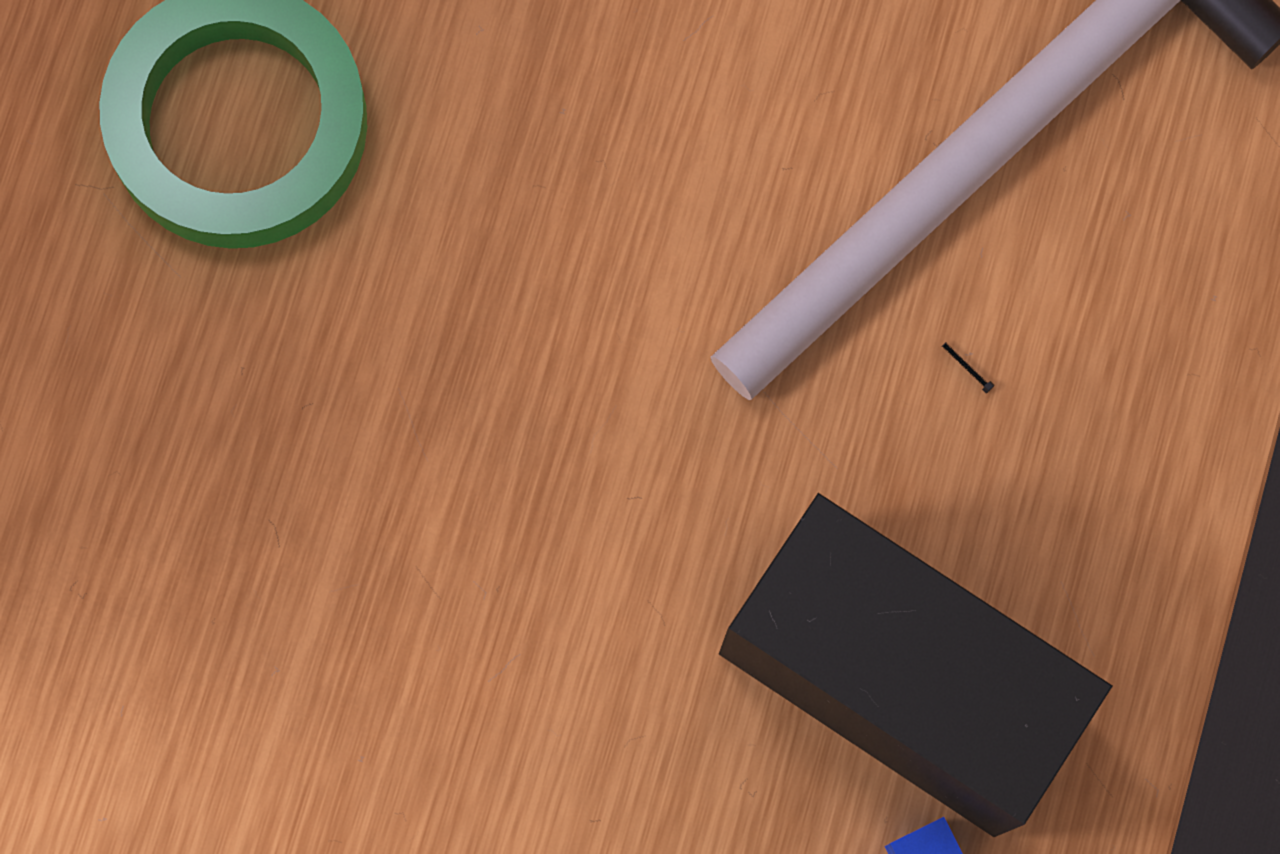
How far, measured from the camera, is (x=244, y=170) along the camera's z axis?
4.131ft

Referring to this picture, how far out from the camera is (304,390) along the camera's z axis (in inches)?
48.86

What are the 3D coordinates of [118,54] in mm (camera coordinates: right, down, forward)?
(-221, -158, 1243)

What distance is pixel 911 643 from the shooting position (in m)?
1.134

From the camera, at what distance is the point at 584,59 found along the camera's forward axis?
1271 millimetres

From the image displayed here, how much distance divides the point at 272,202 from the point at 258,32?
80 mm

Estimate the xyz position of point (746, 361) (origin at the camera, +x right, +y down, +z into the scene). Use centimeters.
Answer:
(4.4, -2.7, 122.0)

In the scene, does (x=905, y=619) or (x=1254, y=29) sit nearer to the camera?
(x=905, y=619)

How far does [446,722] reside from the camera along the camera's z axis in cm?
121.5

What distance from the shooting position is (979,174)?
4.076ft

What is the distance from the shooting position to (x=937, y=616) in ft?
3.729

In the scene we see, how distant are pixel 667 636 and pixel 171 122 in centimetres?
30.7

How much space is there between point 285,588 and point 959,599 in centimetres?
28.5

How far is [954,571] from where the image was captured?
123.1 centimetres

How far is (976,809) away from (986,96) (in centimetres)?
31.3

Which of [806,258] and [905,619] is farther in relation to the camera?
[806,258]

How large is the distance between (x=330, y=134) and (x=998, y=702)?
1.211ft

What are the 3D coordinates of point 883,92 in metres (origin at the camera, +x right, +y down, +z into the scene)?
(0.105, -0.145, 1.271)

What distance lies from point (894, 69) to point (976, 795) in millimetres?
329

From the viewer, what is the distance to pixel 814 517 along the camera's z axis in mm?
1143
